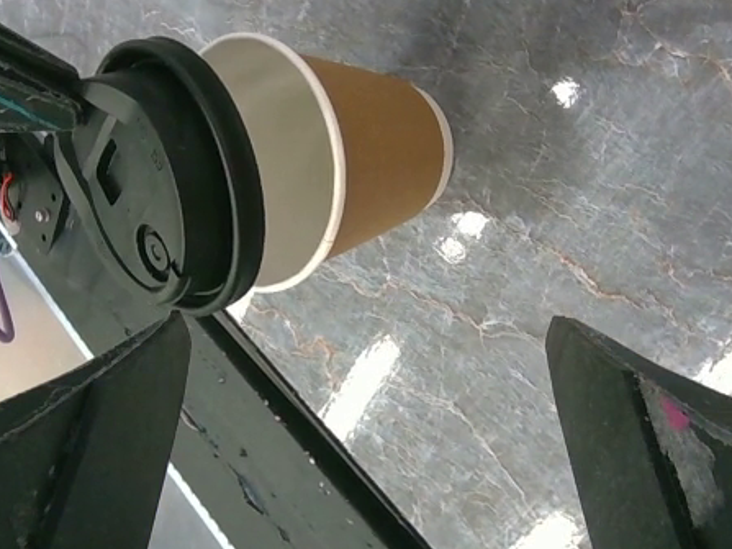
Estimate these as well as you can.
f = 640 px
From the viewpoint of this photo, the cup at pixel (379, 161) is 0.215 metres away.
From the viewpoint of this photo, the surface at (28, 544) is 0.083 metres away.
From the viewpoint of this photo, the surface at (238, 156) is 0.174 metres away.
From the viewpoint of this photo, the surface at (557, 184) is 0.249 metres away.
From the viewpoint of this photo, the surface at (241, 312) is 0.385 metres away.
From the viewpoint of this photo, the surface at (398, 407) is 0.325 metres away.
